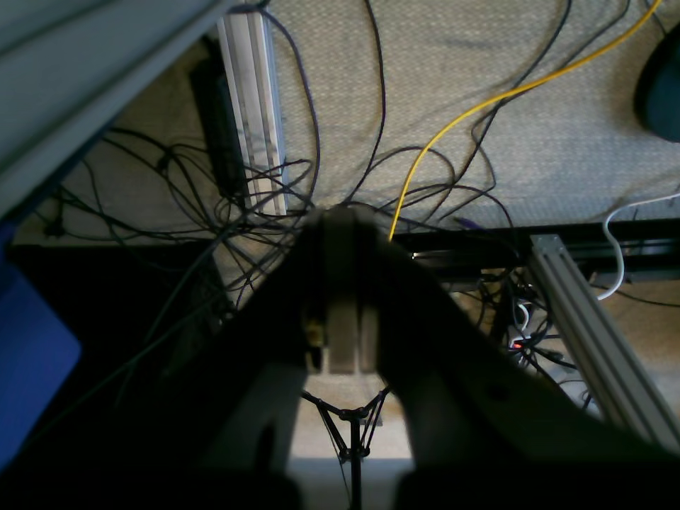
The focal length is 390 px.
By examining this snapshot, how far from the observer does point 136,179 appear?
0.715 m

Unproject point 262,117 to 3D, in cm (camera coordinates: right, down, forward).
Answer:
(-12.0, -21.3, 60.6)

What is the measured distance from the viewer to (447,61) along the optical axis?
57.8 cm

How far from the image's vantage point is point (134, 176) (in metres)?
0.713

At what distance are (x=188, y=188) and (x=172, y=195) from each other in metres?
0.036

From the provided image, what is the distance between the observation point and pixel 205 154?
2.223 ft

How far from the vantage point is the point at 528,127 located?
2.129 feet

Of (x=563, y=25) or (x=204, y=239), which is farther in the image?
(x=204, y=239)

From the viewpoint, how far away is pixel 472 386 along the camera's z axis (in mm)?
60

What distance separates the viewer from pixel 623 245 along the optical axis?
0.750 m

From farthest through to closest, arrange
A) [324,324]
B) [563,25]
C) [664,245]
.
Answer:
[664,245], [563,25], [324,324]

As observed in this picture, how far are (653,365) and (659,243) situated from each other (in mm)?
668

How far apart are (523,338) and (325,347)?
861 millimetres

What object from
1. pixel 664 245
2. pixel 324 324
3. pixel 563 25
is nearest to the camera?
pixel 324 324

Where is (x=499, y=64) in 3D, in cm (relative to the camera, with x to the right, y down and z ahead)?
(24.2, -28.9, 58.0)

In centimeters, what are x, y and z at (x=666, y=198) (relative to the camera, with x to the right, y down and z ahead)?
(65.0, -11.2, 74.8)

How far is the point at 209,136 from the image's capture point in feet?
2.060

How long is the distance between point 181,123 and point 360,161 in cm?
30.4

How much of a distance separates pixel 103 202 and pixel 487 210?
748 millimetres

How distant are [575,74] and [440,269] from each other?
401 millimetres

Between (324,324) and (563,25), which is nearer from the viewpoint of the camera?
(324,324)

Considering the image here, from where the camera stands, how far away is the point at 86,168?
27.49 inches

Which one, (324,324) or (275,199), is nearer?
(324,324)
